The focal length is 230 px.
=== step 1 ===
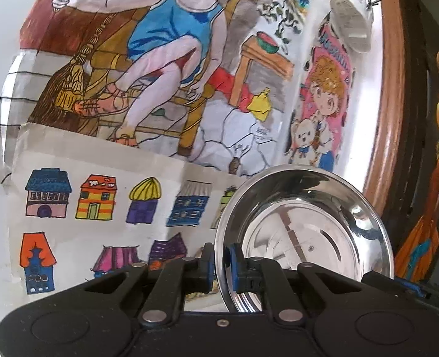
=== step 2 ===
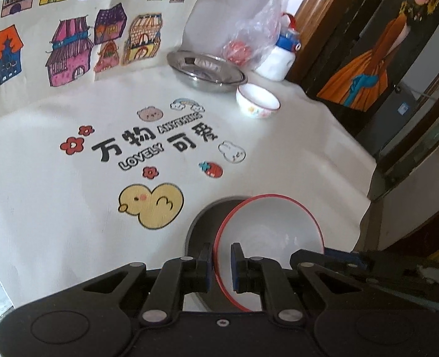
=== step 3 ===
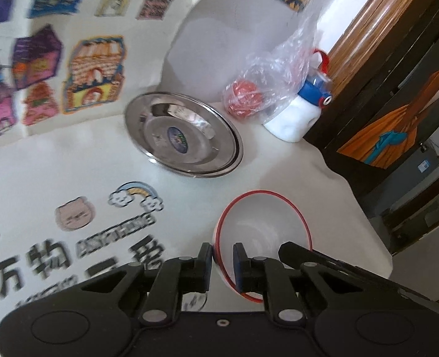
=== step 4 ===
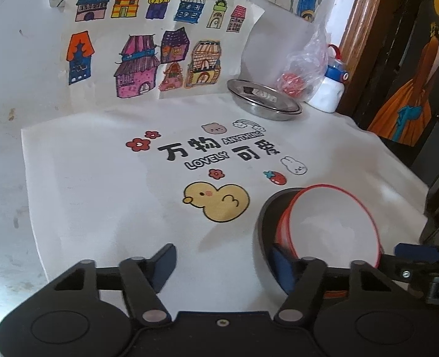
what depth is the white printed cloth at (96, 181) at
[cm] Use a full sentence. From where the picture was taken, the white printed cloth at (96, 181) is about 22 cm away.
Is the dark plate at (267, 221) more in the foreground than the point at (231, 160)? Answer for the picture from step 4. yes
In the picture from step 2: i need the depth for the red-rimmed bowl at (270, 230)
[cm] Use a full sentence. The distance between the lens and the red-rimmed bowl at (270, 230) is 18 cm.
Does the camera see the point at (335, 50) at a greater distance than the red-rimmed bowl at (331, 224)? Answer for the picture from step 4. yes
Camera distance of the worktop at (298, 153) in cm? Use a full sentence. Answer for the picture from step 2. Seen from the camera, the worktop at (298, 153) lies at a depth of 40 cm.
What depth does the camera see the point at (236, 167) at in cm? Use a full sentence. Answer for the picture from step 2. The estimated depth of the point at (236, 167) from the camera is 32 cm.
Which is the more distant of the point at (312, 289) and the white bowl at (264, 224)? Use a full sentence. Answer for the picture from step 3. Of the point at (312, 289) and the white bowl at (264, 224), the camera is farther from the white bowl at (264, 224).
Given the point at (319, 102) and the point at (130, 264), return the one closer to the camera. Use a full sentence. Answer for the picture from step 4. Between the point at (319, 102) and the point at (130, 264), the one closer to the camera is the point at (130, 264).
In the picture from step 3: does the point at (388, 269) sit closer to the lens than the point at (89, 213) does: no
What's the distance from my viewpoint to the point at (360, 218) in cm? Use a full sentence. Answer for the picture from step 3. In camera coordinates, the point at (360, 218) has a depth of 42 cm.
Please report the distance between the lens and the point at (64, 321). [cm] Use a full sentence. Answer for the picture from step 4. The range from the camera to the point at (64, 321) is 5 cm.
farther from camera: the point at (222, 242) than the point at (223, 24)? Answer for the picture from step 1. no
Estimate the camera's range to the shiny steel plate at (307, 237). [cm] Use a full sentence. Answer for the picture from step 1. The depth of the shiny steel plate at (307, 237) is 18 cm.
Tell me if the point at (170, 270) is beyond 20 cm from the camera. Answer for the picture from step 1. no
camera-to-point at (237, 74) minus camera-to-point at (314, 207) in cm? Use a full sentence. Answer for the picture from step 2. The front-to-back separation from the point at (314, 207) back to the point at (237, 74) is 13 cm.
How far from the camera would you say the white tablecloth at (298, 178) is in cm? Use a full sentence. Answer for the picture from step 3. Measured from the camera, the white tablecloth at (298, 178) is 40 cm away.
